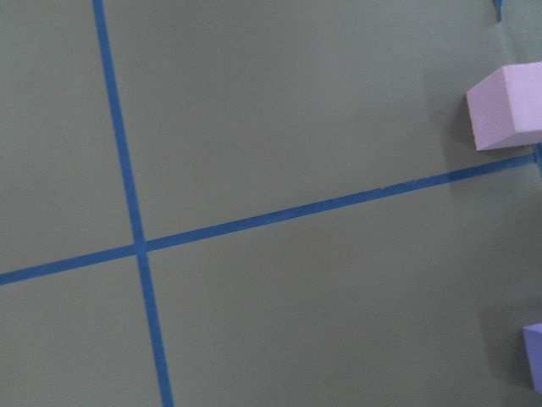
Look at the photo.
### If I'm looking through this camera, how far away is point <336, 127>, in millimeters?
382

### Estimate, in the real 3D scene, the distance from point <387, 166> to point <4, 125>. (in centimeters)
36.0

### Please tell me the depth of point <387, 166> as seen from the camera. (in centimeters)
38.1

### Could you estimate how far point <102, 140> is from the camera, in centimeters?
36.5

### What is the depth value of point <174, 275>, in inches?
14.1

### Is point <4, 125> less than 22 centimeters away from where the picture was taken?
no

